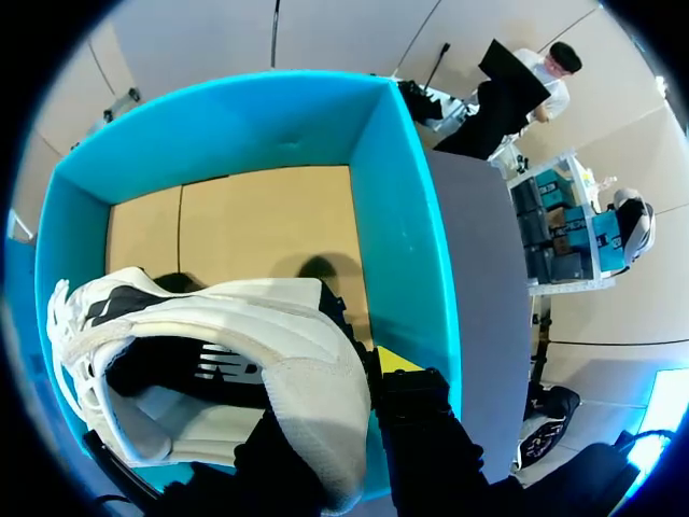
how much farther is point (511, 325) compared to point (259, 186)
Answer in millimeters. No need to be exact. Spell it out. -> Eighty-eight millimetres.
Please estimate how far point (234, 133) lies from point (473, 346). Answer in millimeters. No need to be exact. Spell it out. -> Three hundred eighty-eight millimetres.
Compute the depth of point (247, 120) in camera coordinates. Answer in millimeters. No need to be exact. Spell it out. -> One hundred forty-four millimetres.
In this picture, how far from the camera is point (473, 346) (millimeters)? No need to be exact. Spell it out. -> Two hundred eighty-six millimetres.
what depth is point (511, 246) at
Answer in millimeters. No need to be exact. Spell it out. -> Three hundred thirty-seven millimetres.
How far apart, point to point, are point (259, 186) and point (511, 325) (millimeters)? No need to be exact. Spell it out. -> Four hundred twenty-eight millimetres.
Where along the depth axis is point (264, 226), counting from the camera (millimeters)? No need to be exact. Spell it out. -> Two hundred twenty-five millimetres.
